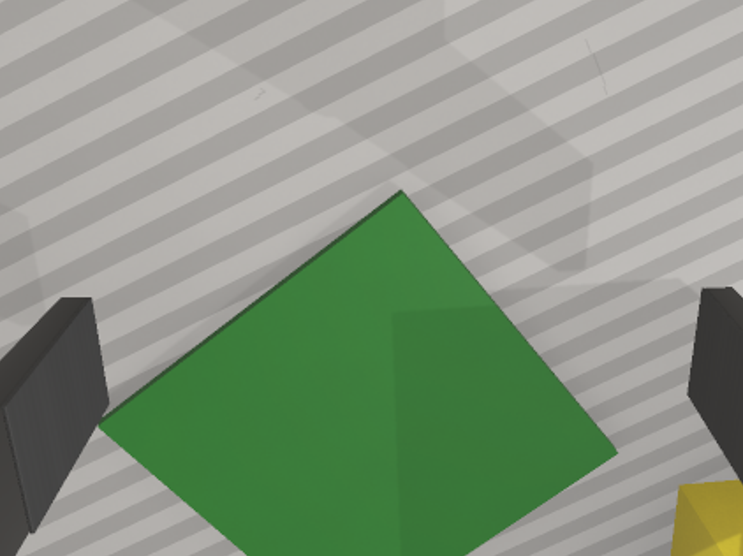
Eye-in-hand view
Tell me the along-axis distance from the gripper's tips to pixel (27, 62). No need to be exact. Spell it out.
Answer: fifteen millimetres
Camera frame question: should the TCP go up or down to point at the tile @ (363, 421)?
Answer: down
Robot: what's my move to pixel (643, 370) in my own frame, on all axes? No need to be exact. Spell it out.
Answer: right by fifty-four millimetres; down by twenty millimetres; forward by twenty-four millimetres
